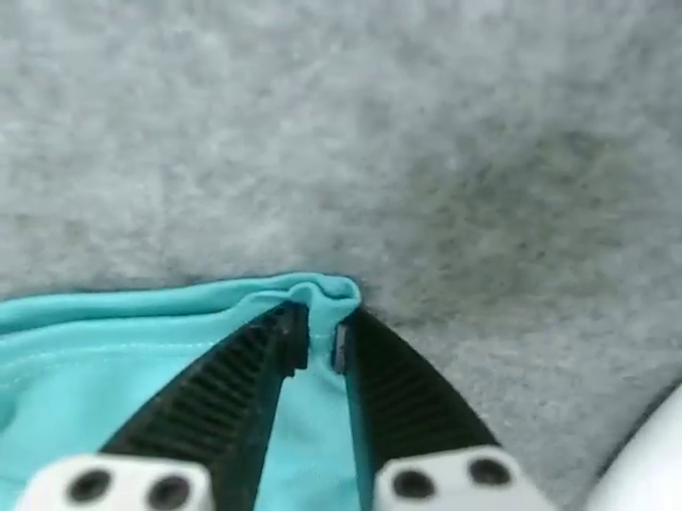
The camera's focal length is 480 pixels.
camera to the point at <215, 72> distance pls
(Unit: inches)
The point at <215, 72> sits about 4.2 in away.
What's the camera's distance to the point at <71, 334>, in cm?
Looks like 13.3 cm.
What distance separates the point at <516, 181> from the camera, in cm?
I'd estimate 12.3 cm.
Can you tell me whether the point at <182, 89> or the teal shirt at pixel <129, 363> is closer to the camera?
The point at <182, 89> is closer to the camera.
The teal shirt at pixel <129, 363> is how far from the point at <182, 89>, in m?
Close to 0.079 m.
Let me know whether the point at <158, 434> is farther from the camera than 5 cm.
Yes
